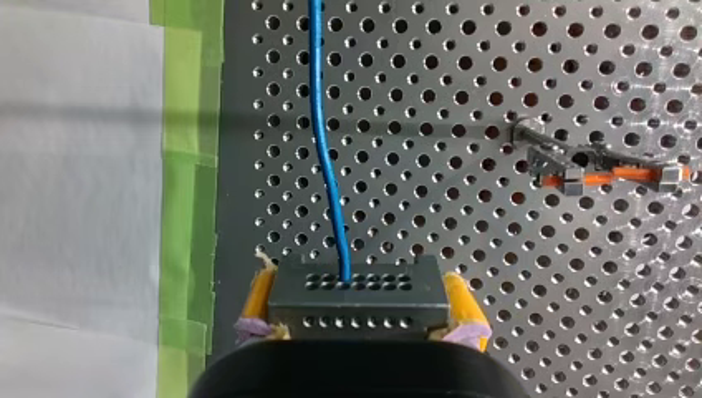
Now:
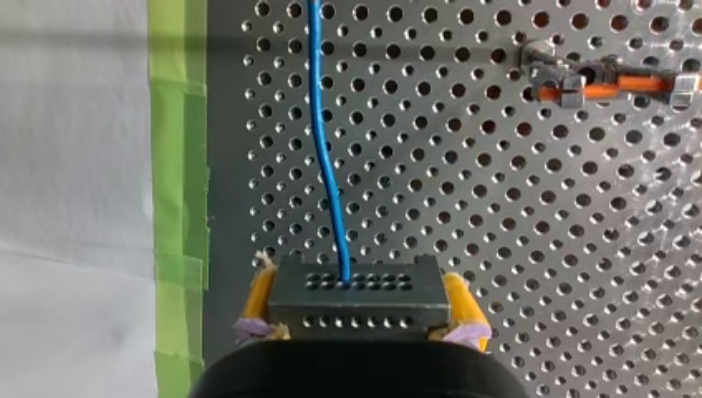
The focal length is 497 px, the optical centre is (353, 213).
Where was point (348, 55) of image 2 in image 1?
[353, 130]
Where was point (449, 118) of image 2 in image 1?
[448, 188]
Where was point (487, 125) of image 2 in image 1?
[483, 194]
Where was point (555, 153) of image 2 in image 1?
[548, 220]
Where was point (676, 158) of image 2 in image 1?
[660, 225]
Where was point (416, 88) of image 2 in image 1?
[416, 160]
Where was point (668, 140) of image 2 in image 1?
[652, 208]
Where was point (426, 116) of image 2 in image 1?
[426, 186]
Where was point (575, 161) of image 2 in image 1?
[567, 228]
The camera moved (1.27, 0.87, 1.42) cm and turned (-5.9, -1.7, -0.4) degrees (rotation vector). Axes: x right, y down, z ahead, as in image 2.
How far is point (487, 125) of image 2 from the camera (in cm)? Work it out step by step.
Same point in image 1: (483, 194)
Lens distortion: small
With the camera's turn undone = (483, 194) rotated by (5.9, 1.7, 0.4) degrees = (500, 143)
Parallax in y = 143 - 125 = 18 px
Pixels from centre = 143 - 213 = -70 px
Depth = (focal length · move down - pixels from centre · move ahead) / parallax = (497 · 0.87 - (-70) · 1.42) / 18 = (432.39 - (-99.4)) / 18 = 531.79 / 18 = 29.5 cm
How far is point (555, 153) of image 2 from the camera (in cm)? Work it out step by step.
Same point in image 1: (548, 220)
Lens distortion: small
With the camera's turn undone = (548, 220) rotated by (5.9, 1.7, 0.4) degrees = (566, 170)
Parallax in y = 170 - 153 = 17 px
Pixels from centre = 170 - 213 = -43 px
Depth = (focal length · move down - pixels from centre · move ahead) / parallax = (497 · 0.87 - (-43) · 1.42) / 17 = (432.39 - (-61.06)) / 17 = 493.45 / 17 = 29.0 cm
